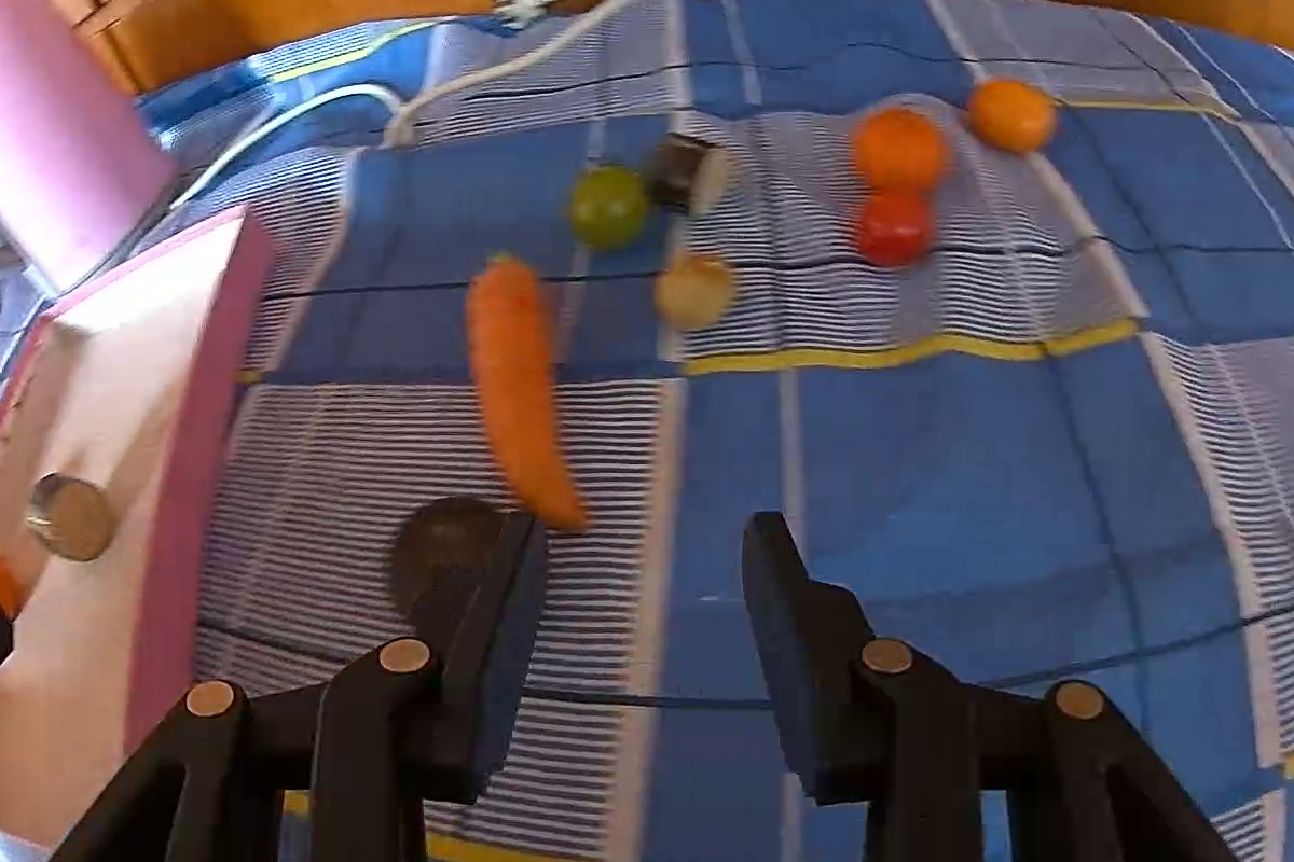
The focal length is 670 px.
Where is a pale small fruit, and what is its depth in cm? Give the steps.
Position in the image: (693, 291)
Opposite edges: (665, 320), (723, 262)
Apparent size = √((723 − 665)² + (320 − 262)²) = 82 px
True size ≈ 2.7 cm
Distance = focal length × true size ÷ apparent size = 670 × 2.7 ÷ 82 = 22.1 cm
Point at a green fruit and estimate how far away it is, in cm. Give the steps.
Position in the image: (607, 207)
Opposite edges: (610, 164), (610, 251)
Apparent size = 251 − 164 = 87 px
True size ≈ 3.4 cm
Distance = focal length × true size ÷ apparent size = 670 × 3.4 ÷ 87 = 26.2 cm
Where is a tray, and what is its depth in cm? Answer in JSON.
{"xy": [211, 356], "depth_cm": 22.9}
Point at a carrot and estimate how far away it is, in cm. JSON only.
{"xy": [515, 388], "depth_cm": 19.9}
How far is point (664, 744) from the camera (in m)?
0.138
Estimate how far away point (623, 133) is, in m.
0.301
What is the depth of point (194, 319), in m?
0.278
